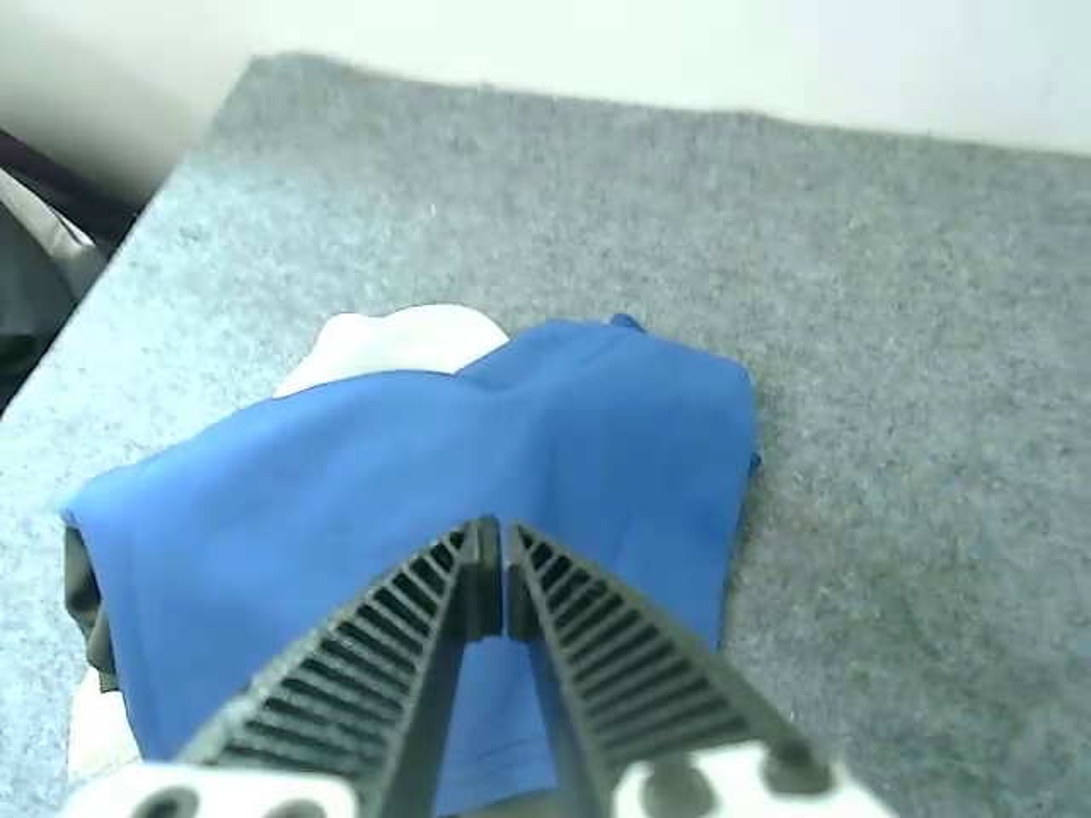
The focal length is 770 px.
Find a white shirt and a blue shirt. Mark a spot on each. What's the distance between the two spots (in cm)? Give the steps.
White shirt: pixel (401, 338), depth ≈ 38.5 cm
Blue shirt: pixel (428, 495), depth ≈ 28.3 cm
Gap in the image plane ≈ 7.3 cm
Depth gap = 38.5 - 28.3 = 10.2 cm
Total distance = √(gap in the image plane² + depth gap²) = √(7.3² + 10.2²) = 12.5 cm
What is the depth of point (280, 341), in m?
0.459
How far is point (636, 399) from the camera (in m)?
0.305
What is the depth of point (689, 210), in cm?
46.6
